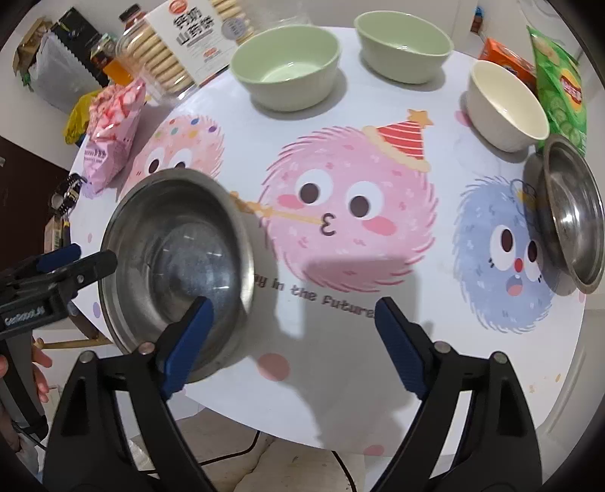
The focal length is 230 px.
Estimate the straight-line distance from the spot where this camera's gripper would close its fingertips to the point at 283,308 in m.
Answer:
0.066

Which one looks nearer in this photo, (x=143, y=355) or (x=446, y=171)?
(x=143, y=355)

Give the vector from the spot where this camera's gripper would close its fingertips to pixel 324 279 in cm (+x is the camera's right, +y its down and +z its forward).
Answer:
(2.5, -0.2, 5.9)

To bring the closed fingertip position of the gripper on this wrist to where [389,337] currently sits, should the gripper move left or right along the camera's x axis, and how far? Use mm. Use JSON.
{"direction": "right", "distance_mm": 44}

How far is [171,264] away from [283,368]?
149 mm

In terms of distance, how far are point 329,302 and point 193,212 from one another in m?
0.147

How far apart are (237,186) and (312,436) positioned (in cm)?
25.7

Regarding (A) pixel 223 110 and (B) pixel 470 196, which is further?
(A) pixel 223 110

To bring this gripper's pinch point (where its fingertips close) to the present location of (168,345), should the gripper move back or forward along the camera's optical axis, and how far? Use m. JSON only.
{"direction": "back", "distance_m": 0.058}

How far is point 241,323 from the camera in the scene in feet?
0.460

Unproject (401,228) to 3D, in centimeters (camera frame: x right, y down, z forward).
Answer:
(9.3, -0.8, 18.3)

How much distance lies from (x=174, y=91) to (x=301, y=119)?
0.210m

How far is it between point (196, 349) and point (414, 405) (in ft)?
0.638

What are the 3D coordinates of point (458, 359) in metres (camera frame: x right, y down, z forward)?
(0.061, 0.044, 0.060)

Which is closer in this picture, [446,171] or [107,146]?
[446,171]

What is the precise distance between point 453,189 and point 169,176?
0.850 ft

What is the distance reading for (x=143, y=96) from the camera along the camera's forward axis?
0.213 meters

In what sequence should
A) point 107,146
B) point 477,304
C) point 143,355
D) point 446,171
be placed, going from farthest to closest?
point 107,146, point 446,171, point 477,304, point 143,355

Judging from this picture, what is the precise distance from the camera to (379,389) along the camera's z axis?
0.522 feet

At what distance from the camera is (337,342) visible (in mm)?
176

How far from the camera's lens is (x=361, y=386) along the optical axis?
0.163m

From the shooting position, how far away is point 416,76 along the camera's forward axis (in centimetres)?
18.4

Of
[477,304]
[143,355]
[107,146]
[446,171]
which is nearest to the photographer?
[143,355]

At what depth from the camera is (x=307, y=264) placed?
0.193 metres

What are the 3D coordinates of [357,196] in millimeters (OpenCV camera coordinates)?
(57, -36, 195)

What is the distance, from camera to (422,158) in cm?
18.9

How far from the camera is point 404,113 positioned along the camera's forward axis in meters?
0.201
